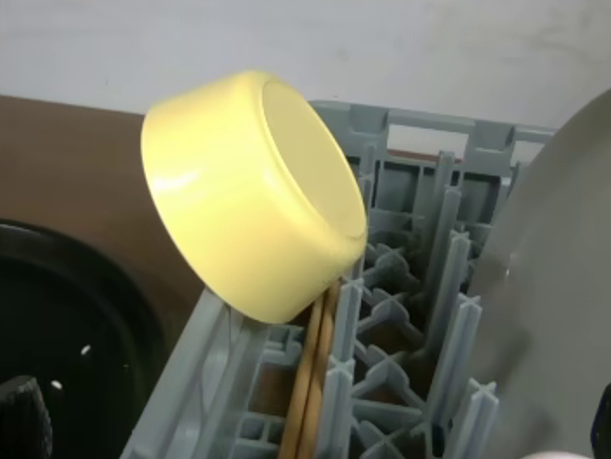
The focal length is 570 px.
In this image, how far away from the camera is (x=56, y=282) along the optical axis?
38.5 cm

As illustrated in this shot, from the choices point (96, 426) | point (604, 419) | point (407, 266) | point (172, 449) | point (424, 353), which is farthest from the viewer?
point (407, 266)

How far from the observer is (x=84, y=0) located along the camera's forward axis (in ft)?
1.968

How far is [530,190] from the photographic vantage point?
316mm

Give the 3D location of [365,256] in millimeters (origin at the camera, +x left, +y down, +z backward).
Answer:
(-44, 19, -410)

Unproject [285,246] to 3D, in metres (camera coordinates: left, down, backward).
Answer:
(0.008, 0.006, -0.220)

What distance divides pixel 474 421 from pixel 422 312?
0.156 meters

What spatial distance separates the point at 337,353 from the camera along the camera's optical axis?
0.272 m

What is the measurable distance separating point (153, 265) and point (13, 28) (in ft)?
1.299

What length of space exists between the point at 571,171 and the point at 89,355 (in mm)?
288

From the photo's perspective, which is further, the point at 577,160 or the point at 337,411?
the point at 577,160

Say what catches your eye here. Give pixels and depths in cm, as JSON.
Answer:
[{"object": "bowl", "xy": [256, 195], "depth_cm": 21.2}]

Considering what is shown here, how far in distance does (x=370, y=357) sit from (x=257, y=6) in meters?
0.404

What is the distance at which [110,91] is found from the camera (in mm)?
648

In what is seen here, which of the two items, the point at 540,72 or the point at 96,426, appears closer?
the point at 96,426

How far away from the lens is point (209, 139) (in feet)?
0.705

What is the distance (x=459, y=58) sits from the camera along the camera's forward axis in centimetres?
56.8

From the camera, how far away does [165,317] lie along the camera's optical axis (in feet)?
1.213
